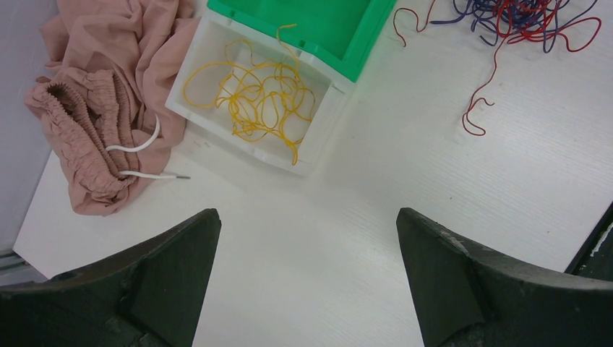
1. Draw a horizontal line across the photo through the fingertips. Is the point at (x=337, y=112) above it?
Yes
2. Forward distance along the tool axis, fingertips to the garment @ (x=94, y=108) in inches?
Approx. 10.0 inches
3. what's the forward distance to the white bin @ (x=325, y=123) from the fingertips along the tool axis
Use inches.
Approx. 7.4 inches
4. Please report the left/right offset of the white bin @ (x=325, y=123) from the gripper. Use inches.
Right 0.8 inches
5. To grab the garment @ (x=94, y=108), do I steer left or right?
Left
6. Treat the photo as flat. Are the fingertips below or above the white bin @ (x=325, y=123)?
Below
